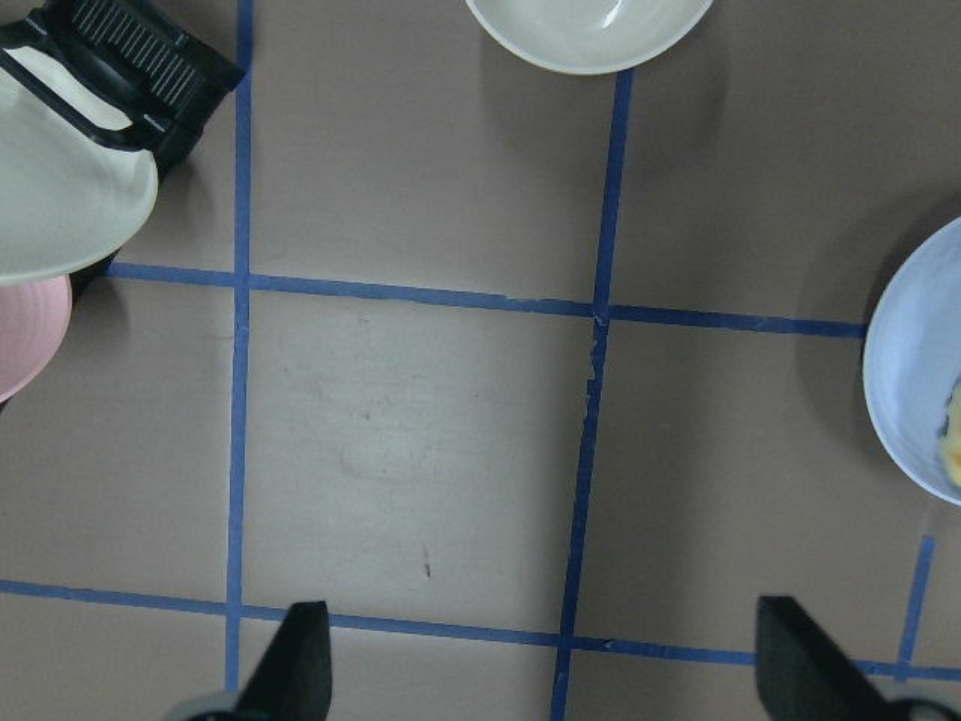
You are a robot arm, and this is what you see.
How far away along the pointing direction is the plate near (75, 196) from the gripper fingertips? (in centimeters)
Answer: 26.6 cm
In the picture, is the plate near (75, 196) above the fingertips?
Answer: Yes
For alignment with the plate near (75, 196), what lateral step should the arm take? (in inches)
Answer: Left 10.1 in
